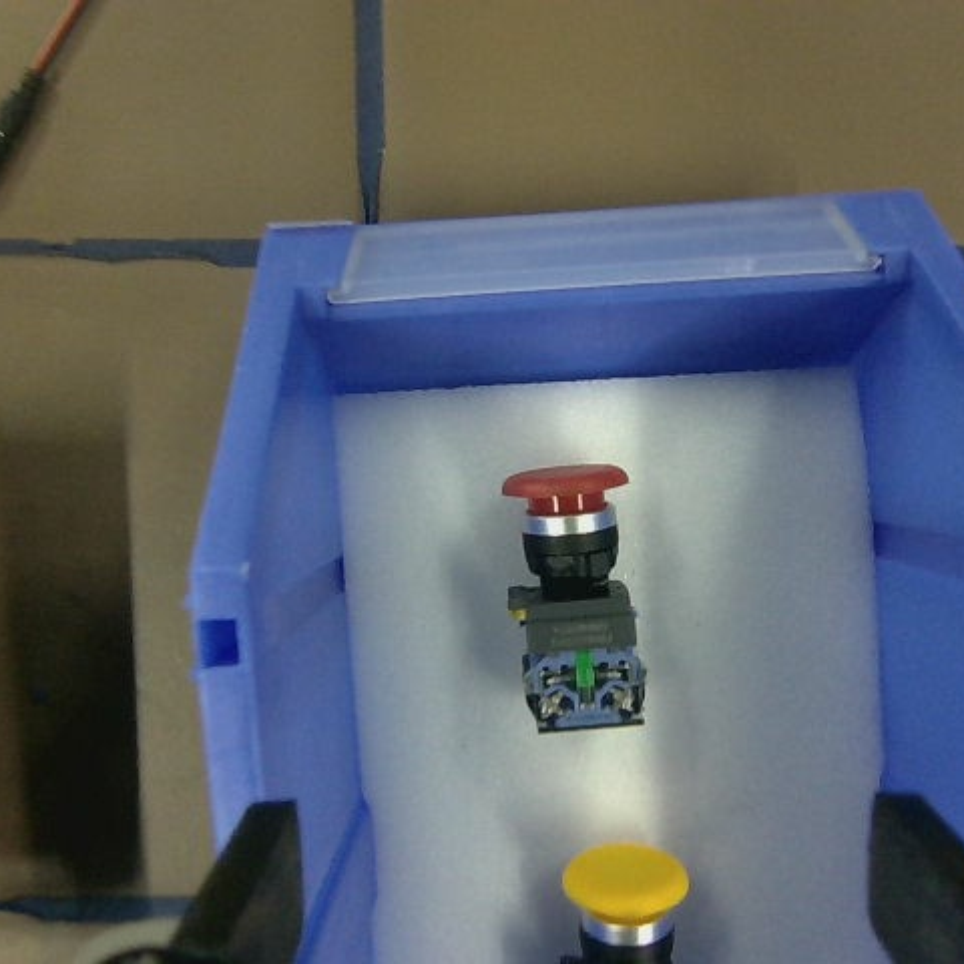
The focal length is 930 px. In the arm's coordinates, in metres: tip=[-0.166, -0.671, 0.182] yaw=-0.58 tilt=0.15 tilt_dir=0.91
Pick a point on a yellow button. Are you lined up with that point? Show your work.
Yellow button: pixel (629, 884)
Where the gripper would land: (547, 691)
Offset right in the picture ~ 0.024 m
Offset up in the picture ~ -0.064 m
Picture right, in the arm's axes = (cos(yaw), sin(yaw)) = (cos(-0.58), sin(-0.58)) = (0.836, -0.548)
Picture up, in the arm's axes = (-sin(yaw), cos(yaw)) = (0.548, 0.836)
Move = offset right * picture right + offset up * picture up = 0.024 * (0.836, -0.548) + (-0.064) * (0.548, 0.836) = (-0.015, -0.067) m
New position = tip + move = (-0.166, -0.671) + (-0.015, -0.067) = (-0.181, -0.738) m
Distance to move = sqrt((-0.015)**2 + (-0.067)**2) = 0.069 m
Lined up (within 0.02 m)? 0.069 >= 0.02, so no
